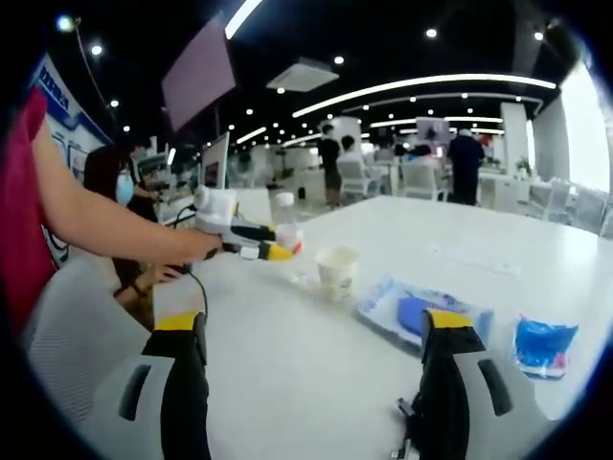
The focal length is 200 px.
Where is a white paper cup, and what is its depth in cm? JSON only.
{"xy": [335, 267], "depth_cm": 29.5}
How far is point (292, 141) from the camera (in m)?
4.90
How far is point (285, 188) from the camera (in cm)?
501.4
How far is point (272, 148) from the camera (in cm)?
485.9
